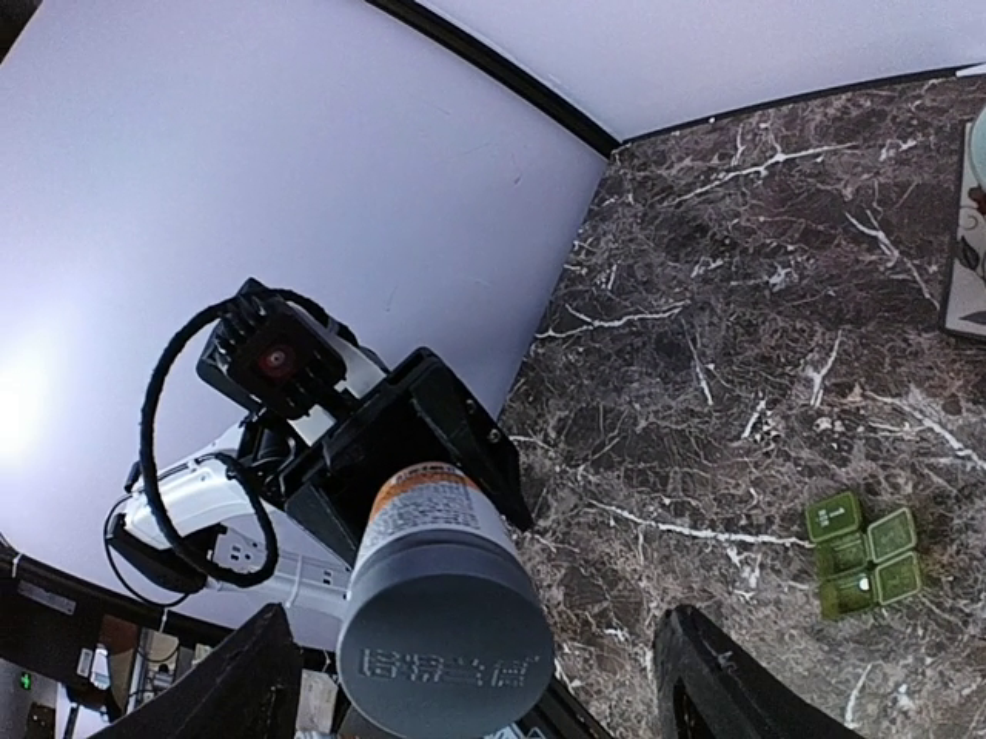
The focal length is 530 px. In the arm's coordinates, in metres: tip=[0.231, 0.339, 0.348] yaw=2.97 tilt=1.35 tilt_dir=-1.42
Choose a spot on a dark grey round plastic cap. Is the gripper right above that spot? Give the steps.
Dark grey round plastic cap: pixel (447, 647)
Going straight down, the gripper lands at: (897, 647)
Error right in the picture ≈ -0.016 m
Error up in the picture ≈ 0.001 m
Picture right, in the arm's axes = (cos(yaw), sin(yaw)) = (cos(2.97), sin(2.97)) = (-0.985, 0.171)
Picture up, in the arm's axes = (-sin(yaw), cos(yaw)) = (-0.171, -0.985)
Move = error right · picture right + error up · picture up = -0.016 · (-0.985, 0.171) + 0.001 · (-0.171, -0.985) = (0.016, -0.004) m
Goal = tip + move = (0.231, 0.339) + (0.016, -0.004) = (0.247, 0.335) m
Distance to move = √(0.016² + (-0.004)²) = 0.016 m
Lined up (within 0.02 m)? 0.016 < 0.02, so yes
